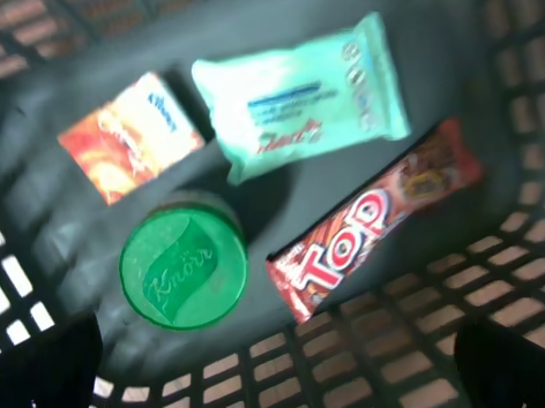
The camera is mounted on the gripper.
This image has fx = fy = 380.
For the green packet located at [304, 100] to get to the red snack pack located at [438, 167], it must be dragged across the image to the right.
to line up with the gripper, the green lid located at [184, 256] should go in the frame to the right.
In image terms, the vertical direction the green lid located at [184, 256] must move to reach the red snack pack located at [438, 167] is up.
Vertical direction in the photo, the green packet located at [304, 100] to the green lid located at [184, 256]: down.
